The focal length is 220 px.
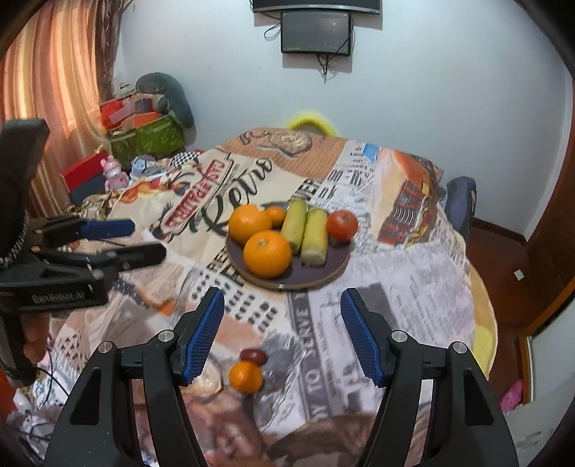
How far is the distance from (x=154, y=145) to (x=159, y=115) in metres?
0.23

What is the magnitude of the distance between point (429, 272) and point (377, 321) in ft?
0.97

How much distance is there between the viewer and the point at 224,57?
107.3cm

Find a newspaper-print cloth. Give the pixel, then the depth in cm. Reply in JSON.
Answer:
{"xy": [413, 272], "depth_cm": 30.4}

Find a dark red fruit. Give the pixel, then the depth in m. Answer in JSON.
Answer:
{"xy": [253, 355], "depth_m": 0.209}

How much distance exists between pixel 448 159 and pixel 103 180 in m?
1.98

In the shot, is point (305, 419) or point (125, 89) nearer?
point (305, 419)

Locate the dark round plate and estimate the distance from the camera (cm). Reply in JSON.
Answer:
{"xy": [323, 276], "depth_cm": 29.2}

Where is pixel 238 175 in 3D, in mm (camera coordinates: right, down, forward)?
(-104, -153, 519)

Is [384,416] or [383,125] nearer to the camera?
[384,416]

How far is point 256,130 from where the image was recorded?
25.40 inches

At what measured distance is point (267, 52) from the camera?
1005mm

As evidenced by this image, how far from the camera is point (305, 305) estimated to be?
10.86 inches

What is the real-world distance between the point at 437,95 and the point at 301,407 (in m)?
1.51

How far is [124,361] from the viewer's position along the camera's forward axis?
5.9 cm

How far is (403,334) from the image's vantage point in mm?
73

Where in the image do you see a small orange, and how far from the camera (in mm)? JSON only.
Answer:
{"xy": [246, 377], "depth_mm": 180}

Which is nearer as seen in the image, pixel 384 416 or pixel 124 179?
pixel 384 416

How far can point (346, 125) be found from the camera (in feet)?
3.96

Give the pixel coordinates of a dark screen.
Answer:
[315,32]

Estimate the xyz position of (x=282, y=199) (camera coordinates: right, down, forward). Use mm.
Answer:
(3, -80, 463)

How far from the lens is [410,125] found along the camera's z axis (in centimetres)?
105.7
